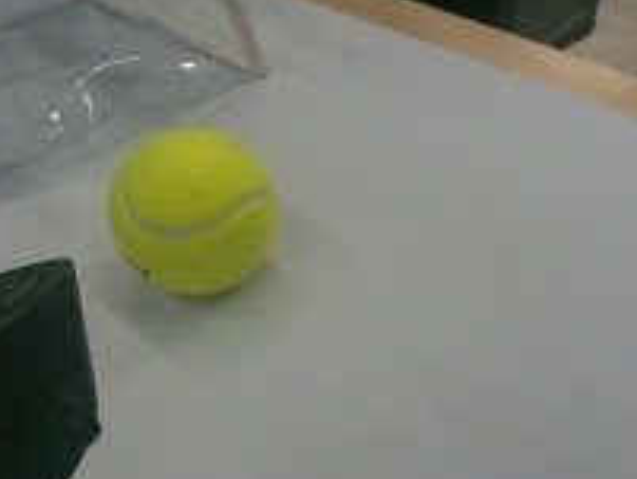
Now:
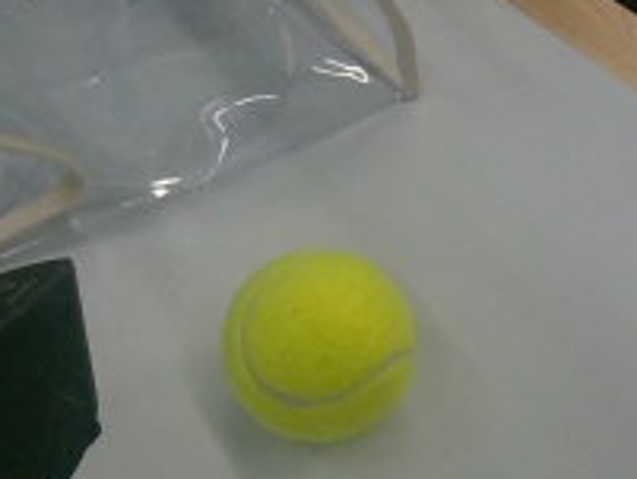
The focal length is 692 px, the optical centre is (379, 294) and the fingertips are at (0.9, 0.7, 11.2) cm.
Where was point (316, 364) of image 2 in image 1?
[187, 196]
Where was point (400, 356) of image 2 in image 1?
[263, 196]
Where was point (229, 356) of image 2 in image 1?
[115, 216]
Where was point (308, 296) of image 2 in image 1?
[174, 147]
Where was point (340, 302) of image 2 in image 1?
[202, 147]
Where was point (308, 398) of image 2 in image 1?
[186, 227]
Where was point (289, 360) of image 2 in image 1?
[164, 195]
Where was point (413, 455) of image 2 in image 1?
[296, 300]
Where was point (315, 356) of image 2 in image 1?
[186, 189]
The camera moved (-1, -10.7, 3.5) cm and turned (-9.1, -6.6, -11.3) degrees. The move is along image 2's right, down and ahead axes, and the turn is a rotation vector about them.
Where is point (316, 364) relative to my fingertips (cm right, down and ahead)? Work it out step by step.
In image 1: (187, 196)
Lens distortion: small
With the camera's turn undone = (187, 196) rotated by (9.1, 6.6, 11.3) degrees = (298, 56)
Disparity in y = 56 - 364 = -308 px
Pixels from centre = 56 - 294 = -238 px
Depth = (focal length * move down - pixels from centre * move ahead) / disparity = (692 * (-10.7) - (-238) * 3.5) / (-308) = (-7404.4 - (-833)) / (-308) = -6571.4 / (-308) = 21.3 cm
Right of the camera = (x - centre x) * depth / focal length = (316 - 379) * 21.3 / 692 = -1.9 cm
Down from the camera = (y - centre y) * depth / focal length = (364 - 294) * 21.3 / 692 = 2.2 cm
Offset = (right, down, depth) - fingertips = (-1.9, 2.2, 21.3) - (0.9, 0.7, 11.2) = (-2.8, 1.5, 10.1) cm
Between the fingers? no
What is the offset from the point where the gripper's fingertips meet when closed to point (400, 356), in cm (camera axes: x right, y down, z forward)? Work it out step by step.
In image 1: (263, 196)
Lens distortion: small
With the camera's turn undone = (263, 196) rotated by (9.1, 6.6, 11.3) degrees = (374, 69)
Disparity in y = 69 - 356 = -287 px
Pixels from centre = 69 - 294 = -225 px
Depth = (focal length * move down - pixels from centre * move ahead) / disparity = (692 * (-10.7) - (-225) * 3.5) / (-287) = (-7404.4 - (-787.5)) / (-287) = -6616.9 / (-287) = 23.1 cm
Right of the camera = (x - centre x) * depth / focal length = (400 - 379) * 23.1 / 692 = 0.7 cm
Down from the camera = (y - centre y) * depth / focal length = (356 - 294) * 23.1 / 692 = 2.1 cm
Offset = (right, down, depth) - fingertips = (0.7, 2.1, 23.1) - (0.9, 0.7, 11.2) = (-0.2, 1.4, 11.9) cm
Between the fingers? no
